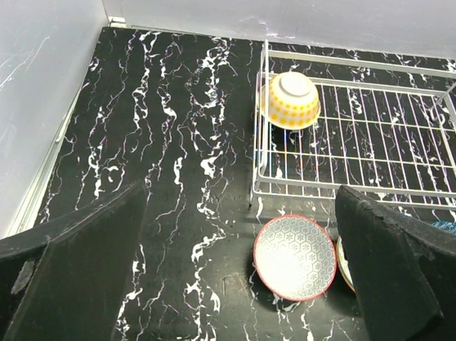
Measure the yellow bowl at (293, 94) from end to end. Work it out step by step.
True size ~ 10.1 cm
Opposite edges: (294, 72), (294, 129)
Size in the image = 129 - 72 = 57 px
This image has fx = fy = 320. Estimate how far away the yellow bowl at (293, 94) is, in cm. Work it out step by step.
Distance from the camera = focal length * true size / size in the image = 320 * 10.1 / 57 = 56.7 cm
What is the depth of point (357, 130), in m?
0.648
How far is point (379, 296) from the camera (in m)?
0.099
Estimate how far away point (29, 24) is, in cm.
48.1
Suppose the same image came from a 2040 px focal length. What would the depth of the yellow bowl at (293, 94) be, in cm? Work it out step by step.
Distance from the camera = focal length * true size / size in the image = 2040 * 10.1 / 57 = 361.5 cm
